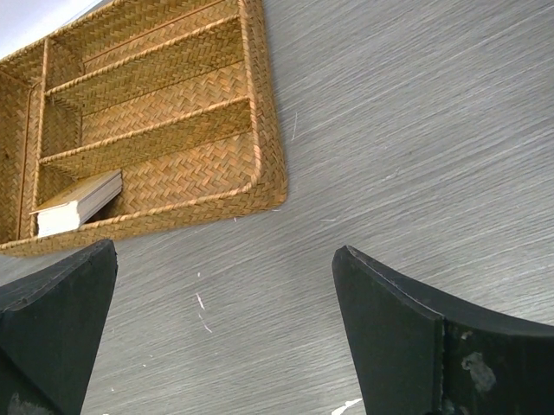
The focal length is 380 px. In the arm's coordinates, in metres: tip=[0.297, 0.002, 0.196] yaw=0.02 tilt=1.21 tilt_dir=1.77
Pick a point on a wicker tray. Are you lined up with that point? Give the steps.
Wicker tray: pixel (133, 94)
Spot straight below the gripper: (325, 287)
Offset right in the picture ≈ -0.199 m
Offset up in the picture ≈ 0.224 m
Picture right, in the arm's axes = (cos(yaw), sin(yaw)) = (cos(0.02), sin(0.02)) = (1.000, 0.020)
Picture up, in the arm's axes = (-sin(yaw), cos(yaw)) = (-0.020, 1.000)
Move = offset right · picture right + offset up · picture up = -0.199 · (1.000, 0.020) + 0.224 · (-0.020, 1.000) = (-0.203, 0.220) m
New position = tip + move = (0.297, 0.002) + (-0.203, 0.220) = (0.094, 0.222) m
Length of the move = √((-0.203)² + 0.220²) = 0.299 m
Lined up (within 0.02 m)? 0.299 ≥ 0.02, so no
